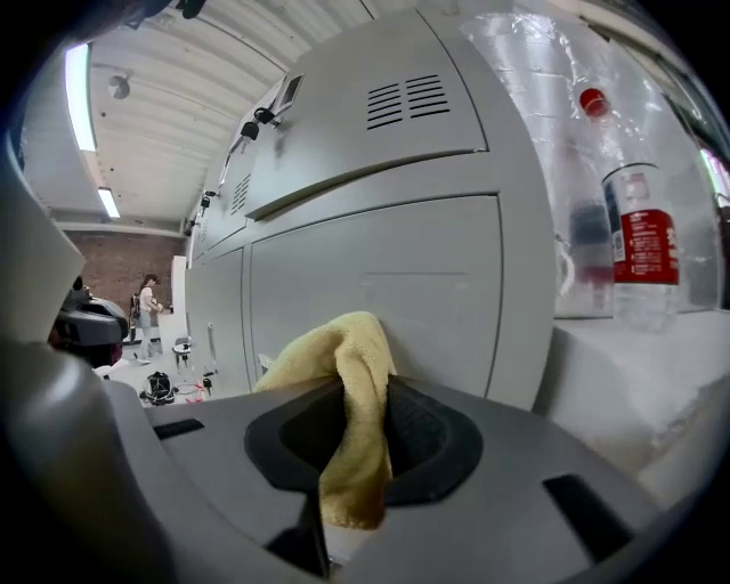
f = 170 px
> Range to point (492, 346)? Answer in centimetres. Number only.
8.1
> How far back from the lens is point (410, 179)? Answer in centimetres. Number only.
10.2
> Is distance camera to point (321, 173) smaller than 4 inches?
nope
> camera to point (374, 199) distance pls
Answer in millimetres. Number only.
115
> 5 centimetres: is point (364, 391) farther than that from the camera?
yep
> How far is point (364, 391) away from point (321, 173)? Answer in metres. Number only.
0.171
